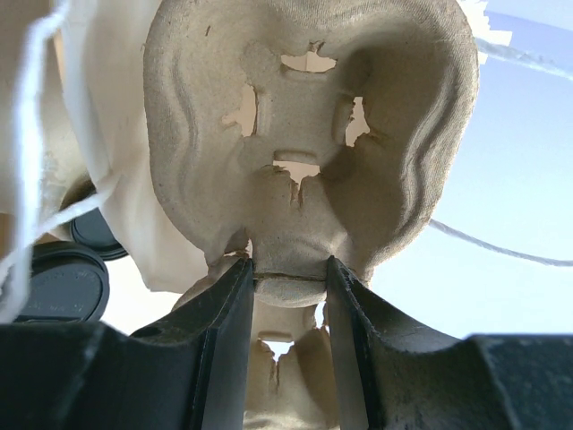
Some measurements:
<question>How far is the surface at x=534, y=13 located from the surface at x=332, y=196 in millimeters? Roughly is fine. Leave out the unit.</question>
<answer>723</answer>
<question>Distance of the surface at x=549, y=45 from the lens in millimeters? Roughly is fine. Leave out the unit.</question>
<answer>624</answer>
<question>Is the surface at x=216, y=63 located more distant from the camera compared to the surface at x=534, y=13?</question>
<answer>no</answer>
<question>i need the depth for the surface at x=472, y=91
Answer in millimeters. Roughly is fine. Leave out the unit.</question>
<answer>111</answer>
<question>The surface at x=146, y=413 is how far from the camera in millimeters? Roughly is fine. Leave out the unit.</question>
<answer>40</answer>
